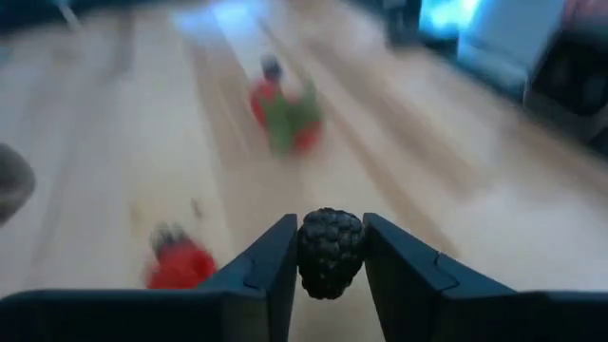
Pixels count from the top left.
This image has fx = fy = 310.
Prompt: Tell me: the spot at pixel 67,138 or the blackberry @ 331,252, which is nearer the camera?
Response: The blackberry @ 331,252.

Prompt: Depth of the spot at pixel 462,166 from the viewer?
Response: Approximately 0.167 m.

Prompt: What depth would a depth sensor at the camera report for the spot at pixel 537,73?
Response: Approximately 0.168 m.

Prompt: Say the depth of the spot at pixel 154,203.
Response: Approximately 0.166 m.

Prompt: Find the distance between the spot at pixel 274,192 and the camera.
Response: Approximately 0.166 m.

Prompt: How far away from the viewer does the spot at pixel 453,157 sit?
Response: Approximately 0.173 m.

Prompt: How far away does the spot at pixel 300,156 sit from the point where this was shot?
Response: Approximately 0.183 m.

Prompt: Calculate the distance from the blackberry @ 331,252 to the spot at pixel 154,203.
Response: Approximately 0.115 m.

